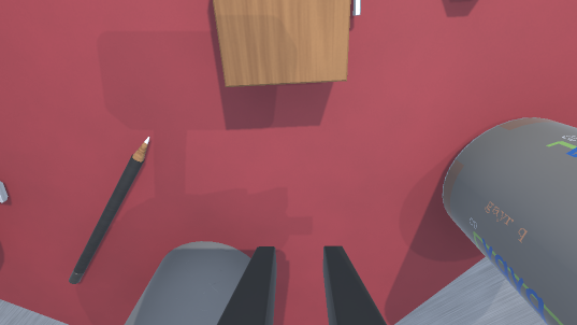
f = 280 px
Question: Please state the horizontal and vertical adjustment that aligns the gripper's axis with the block at (283, 40). I need it in millimeters. No need to be exact.
Answer: 7 mm to the left, 71 mm up

Question: how far to strafe and how far to raise or lower to aim at the mug at (172, 318)
I need it in millimeters. No need to be exact.
Answer: 63 mm to the left, 52 mm down

Question: I'd like the distance from the camera to the pen at (110, 212). I need it in millimeters. No need to be exact.
Answer: 175 mm

